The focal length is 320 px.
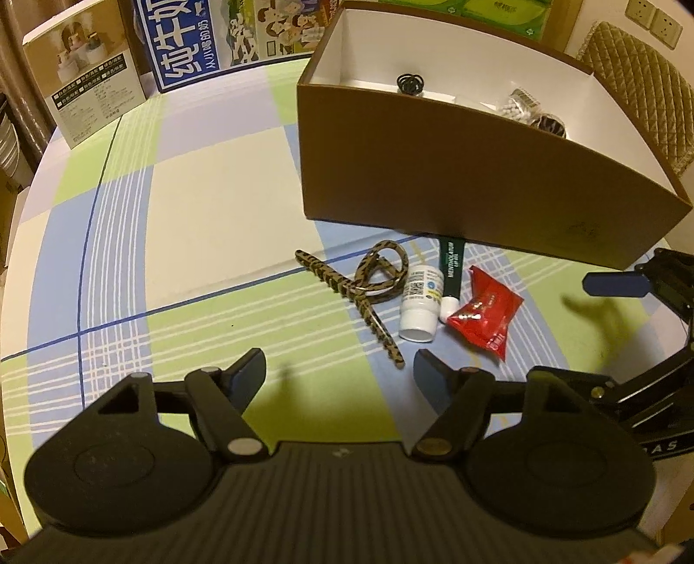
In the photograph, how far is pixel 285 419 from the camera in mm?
188

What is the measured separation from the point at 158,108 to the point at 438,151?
379 millimetres

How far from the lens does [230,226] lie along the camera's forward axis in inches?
10.04

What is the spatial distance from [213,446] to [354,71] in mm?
426

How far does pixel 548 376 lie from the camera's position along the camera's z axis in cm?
8.2

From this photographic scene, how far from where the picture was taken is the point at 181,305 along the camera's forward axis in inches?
8.70

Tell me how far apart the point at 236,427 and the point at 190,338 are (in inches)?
6.49

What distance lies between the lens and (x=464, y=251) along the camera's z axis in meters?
0.26

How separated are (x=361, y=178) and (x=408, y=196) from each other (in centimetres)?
3.7

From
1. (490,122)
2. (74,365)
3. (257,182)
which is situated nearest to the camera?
(490,122)

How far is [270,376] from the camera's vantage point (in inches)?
7.95

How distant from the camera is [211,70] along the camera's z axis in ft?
1.21

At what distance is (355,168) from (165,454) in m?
0.19

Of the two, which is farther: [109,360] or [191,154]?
[191,154]

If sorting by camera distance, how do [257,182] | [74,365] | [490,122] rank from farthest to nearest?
1. [257,182]
2. [74,365]
3. [490,122]

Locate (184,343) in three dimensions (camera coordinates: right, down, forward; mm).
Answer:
(-111, 47, 208)

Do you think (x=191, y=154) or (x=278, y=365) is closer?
(x=278, y=365)

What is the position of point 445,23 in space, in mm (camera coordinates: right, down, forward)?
(122, -296, 276)

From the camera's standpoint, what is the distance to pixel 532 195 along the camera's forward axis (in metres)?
0.20

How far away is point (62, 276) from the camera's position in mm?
222

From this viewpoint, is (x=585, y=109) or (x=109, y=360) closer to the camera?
(x=109, y=360)

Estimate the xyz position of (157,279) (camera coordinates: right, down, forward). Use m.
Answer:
(-0.146, 0.002, 0.229)

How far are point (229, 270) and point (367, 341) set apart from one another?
0.12 m
